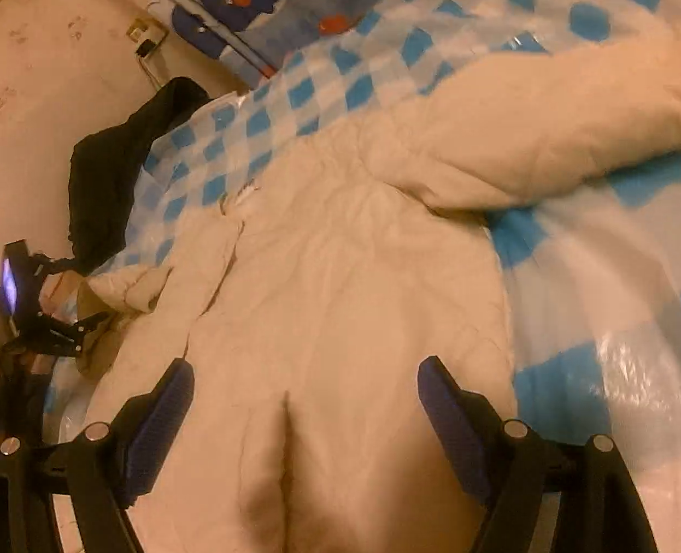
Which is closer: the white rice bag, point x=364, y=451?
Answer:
I can't spot any white rice bag.
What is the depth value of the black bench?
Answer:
This image doesn't seem to have a black bench in it.
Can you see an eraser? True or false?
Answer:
false
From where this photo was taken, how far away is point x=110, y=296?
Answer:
In this image, the depth of point x=110, y=296 is roughly 16.3 inches.
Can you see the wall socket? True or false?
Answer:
true
